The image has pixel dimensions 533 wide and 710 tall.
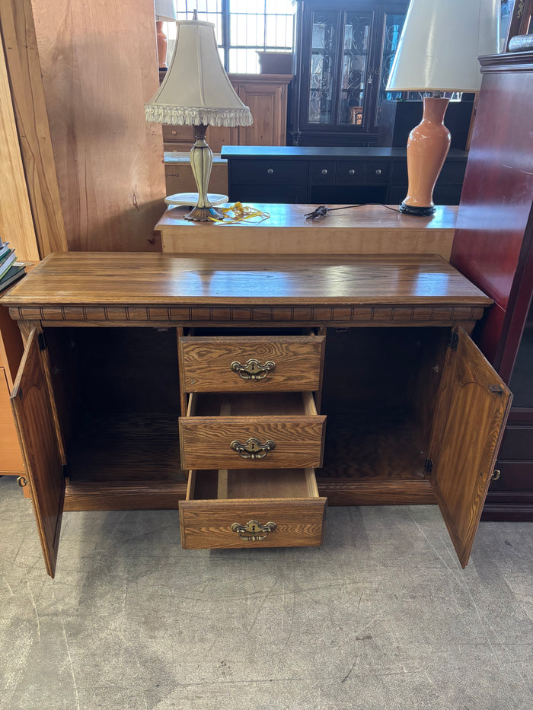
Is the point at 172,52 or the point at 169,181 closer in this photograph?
the point at 172,52

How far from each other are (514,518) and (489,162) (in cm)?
101

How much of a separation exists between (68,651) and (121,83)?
5.16 ft

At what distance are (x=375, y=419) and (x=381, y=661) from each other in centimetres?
81

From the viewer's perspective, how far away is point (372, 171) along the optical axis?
126 inches

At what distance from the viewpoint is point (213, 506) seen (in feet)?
3.91

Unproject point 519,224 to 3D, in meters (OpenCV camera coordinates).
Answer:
(0.57, -0.30, 1.15)

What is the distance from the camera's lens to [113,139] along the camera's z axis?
1.60 meters

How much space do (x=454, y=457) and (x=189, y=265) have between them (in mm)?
882

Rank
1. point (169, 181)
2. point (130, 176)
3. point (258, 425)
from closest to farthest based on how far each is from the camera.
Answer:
point (258, 425) < point (130, 176) < point (169, 181)

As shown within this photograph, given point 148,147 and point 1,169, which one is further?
point 148,147

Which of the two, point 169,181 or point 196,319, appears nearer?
point 196,319

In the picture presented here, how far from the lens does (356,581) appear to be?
1.30 meters

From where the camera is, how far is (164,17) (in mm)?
2043

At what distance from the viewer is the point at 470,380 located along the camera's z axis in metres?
1.23

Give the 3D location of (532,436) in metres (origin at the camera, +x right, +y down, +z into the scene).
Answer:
(0.73, 0.22, 1.39)

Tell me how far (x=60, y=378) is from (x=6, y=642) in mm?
664

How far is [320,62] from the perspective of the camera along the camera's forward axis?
4586mm

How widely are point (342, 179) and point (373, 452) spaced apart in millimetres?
2144

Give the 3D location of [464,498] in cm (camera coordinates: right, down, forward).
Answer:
(48, 35, 122)

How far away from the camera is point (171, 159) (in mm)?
3512

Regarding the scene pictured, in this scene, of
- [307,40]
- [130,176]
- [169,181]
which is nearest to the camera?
[130,176]

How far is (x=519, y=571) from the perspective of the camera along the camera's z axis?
4.42ft
